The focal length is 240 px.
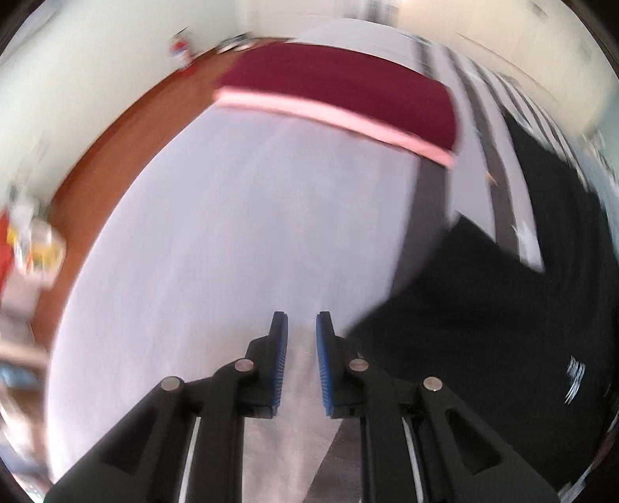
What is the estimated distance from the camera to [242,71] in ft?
0.858

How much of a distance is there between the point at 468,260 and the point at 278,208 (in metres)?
0.185

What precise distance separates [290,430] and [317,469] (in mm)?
41

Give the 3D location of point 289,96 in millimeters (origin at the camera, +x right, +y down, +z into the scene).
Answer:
(-22, -180, 243)

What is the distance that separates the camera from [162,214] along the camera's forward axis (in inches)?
8.39

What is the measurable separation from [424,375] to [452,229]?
0.463 feet

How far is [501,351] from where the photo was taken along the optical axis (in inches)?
6.27

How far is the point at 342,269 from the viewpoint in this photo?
0.197 metres

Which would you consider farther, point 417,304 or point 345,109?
point 345,109

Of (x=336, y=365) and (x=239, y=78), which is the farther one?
(x=239, y=78)

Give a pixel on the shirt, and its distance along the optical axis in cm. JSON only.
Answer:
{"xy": [506, 312], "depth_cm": 17.3}

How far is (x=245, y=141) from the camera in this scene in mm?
258

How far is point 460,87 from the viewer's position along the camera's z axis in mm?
401

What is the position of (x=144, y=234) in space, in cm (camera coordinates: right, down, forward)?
(-16.2, -1.8, 20.3)

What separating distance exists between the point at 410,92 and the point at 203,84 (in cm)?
147.4

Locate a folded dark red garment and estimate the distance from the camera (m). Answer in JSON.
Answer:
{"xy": [341, 87], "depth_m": 0.239}

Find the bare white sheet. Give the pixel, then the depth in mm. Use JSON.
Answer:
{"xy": [231, 241], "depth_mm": 204}

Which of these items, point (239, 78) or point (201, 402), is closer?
point (201, 402)

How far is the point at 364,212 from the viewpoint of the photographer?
0.221 metres

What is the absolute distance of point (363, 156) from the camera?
254 millimetres
